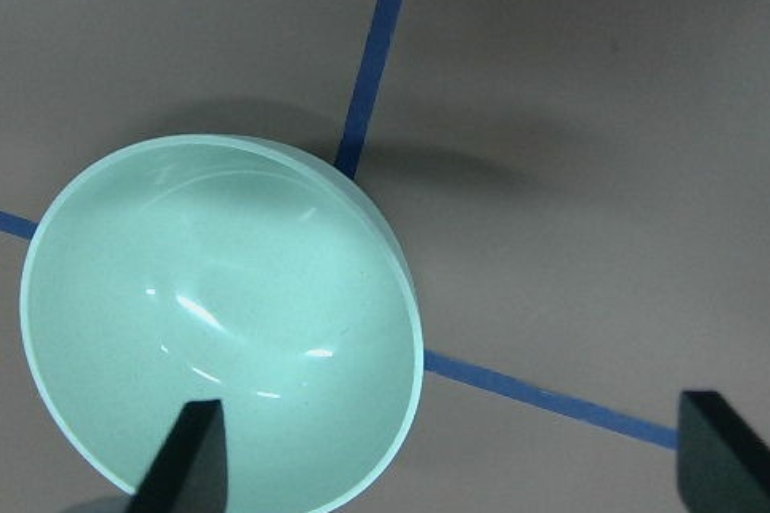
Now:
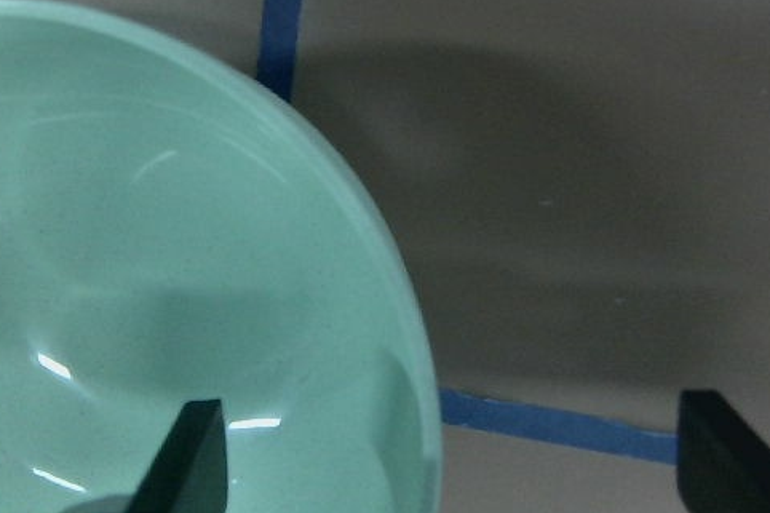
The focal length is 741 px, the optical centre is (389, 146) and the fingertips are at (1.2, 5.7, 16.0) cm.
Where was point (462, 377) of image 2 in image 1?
[437, 344]
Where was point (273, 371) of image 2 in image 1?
[328, 325]
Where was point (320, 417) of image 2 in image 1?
[352, 355]
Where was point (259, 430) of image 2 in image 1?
[317, 357]
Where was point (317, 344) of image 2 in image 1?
[355, 314]
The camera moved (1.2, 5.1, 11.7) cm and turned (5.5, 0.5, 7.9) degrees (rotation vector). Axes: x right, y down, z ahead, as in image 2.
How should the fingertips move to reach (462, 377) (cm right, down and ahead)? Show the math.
Same point in image 1: (437, 344)
Lens distortion: small, but the point shifts too little to triangulate reliably
Estimated depth ≈ 19.2 cm
Right of the camera = (x - centre x) * depth / focal length = (462 - 389) * 19.2 / 741 = 1.9 cm
Down from the camera = (y - centre y) * depth / focal length = (377 - 146) * 19.2 / 741 = 6.0 cm
From the fingertips = (right, down, depth) - fingertips = (1.9, 6.0, 19.2) - (1.2, 5.7, 16.0) = (0.7, 0.3, 3.2) cm
If I closed now, would that point be between the fingertips? no
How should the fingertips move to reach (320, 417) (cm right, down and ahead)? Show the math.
Same point in image 1: (352, 355)
Lens distortion: small
Without the rotation = (352, 355) rotated by (-5.5, -0.5, -7.9) degrees = (379, 438)
Disparity in x = 379 - 320 = 59 px
Pixels from centre = 379 - 389 = -10 px
Depth = (focal length * move right - pixels from centre * move ahead) / disparity = (741 * 1.2 - (-10) * 11.7) / 59 = (889.2 - (-117)) / 59 = 1006.2 / 59 = 17.1 cm
Right of the camera = (x - centre x) * depth / focal length = (320 - 389) * 17.1 / 741 = -1.6 cm
Down from the camera = (y - centre y) * depth / focal length = (417 - 146) * 17.1 / 741 = 6.3 cm
From the fingertips = (right, down, depth) - fingertips = (-1.6, 6.3, 17.1) - (1.2, 5.7, 16.0) = (-2.8, 0.6, 1.1) cm
If I closed now, would that point be between the fingertips? maybe
